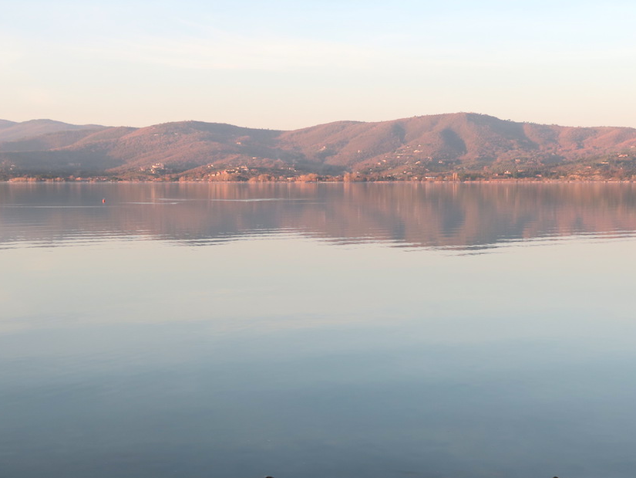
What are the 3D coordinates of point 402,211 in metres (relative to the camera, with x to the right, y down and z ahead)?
(8.27, -2.65, 76.57)

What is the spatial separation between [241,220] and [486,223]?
65.6 feet

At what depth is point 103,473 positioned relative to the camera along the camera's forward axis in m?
10.9

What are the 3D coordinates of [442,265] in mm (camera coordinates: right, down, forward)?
(5435, 1150, 33993)

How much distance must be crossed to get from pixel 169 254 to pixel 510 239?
20315 mm

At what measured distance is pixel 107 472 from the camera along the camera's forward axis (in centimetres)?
1099

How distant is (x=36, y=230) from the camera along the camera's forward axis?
5300 cm

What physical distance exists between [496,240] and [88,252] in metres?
23.1

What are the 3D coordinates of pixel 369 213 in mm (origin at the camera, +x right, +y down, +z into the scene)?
(4929, -2415, 74181)

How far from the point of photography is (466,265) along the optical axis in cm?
3398

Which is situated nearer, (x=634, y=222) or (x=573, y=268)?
(x=573, y=268)

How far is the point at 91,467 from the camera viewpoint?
1115cm

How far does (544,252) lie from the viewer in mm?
38874

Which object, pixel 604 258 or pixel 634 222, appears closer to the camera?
pixel 604 258

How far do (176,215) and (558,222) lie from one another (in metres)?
33.5

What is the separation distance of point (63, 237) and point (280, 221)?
2036 cm

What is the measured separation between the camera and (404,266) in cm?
3343

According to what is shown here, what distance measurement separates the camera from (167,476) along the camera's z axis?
10807mm

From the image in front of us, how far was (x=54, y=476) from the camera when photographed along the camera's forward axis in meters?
10.9

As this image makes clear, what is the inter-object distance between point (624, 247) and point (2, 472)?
36977mm
